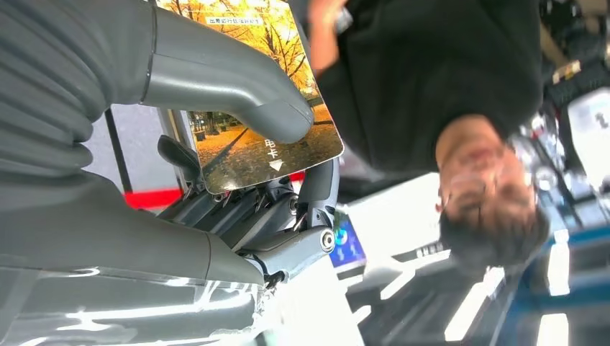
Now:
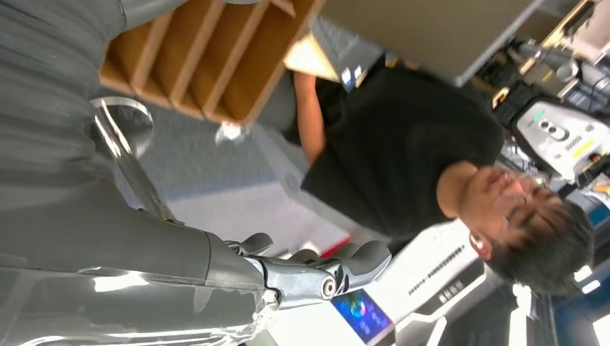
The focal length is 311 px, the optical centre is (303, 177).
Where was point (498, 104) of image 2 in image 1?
[561, 79]
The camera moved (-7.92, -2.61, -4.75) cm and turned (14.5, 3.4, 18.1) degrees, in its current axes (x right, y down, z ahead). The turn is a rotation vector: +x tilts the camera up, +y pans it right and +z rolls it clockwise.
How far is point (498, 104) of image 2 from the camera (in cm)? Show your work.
In image 1: (561, 79)
Lens distortion: small
Without the rotation = (561, 79) rotated by (-14.5, -3.4, -18.1) degrees = (489, 99)
Parallax in x = 489 - 498 = -9 px, too small to triangulate
Estimated depth ≈ 181.3 cm
